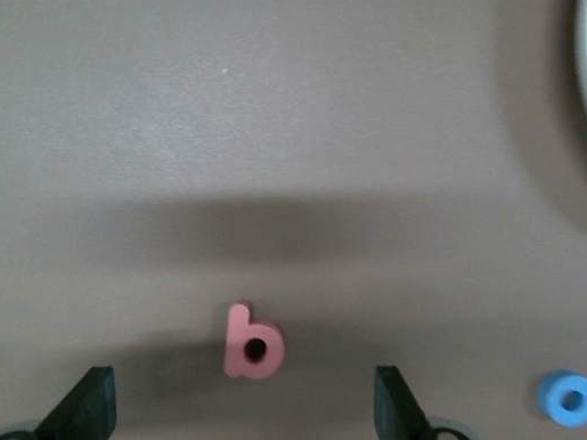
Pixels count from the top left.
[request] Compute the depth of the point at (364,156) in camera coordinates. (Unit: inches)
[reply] Approximately 7.7 inches.
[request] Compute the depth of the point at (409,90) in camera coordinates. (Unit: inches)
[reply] Approximately 7.7 inches.
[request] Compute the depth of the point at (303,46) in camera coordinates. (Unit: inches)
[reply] Approximately 7.4 inches.
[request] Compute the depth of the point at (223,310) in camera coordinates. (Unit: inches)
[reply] Approximately 7.8 inches.
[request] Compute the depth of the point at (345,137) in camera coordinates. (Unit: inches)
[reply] Approximately 7.7 inches.
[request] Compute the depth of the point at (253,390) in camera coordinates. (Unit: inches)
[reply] Approximately 8.0 inches.
